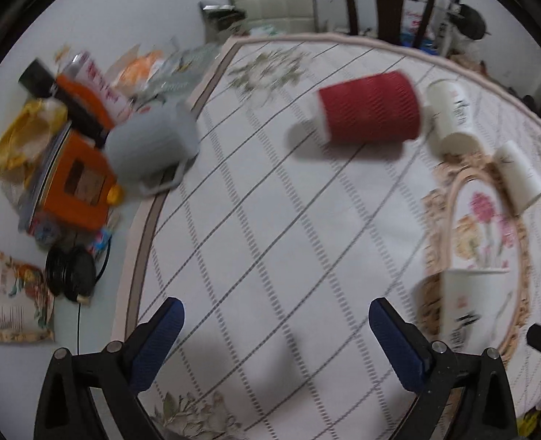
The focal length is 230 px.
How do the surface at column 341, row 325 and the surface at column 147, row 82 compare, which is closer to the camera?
surface at column 341, row 325
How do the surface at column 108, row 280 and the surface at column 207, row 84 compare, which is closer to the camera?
surface at column 108, row 280
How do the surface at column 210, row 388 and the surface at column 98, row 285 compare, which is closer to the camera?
surface at column 210, row 388
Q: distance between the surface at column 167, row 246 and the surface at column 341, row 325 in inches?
8.0
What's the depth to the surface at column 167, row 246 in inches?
9.4
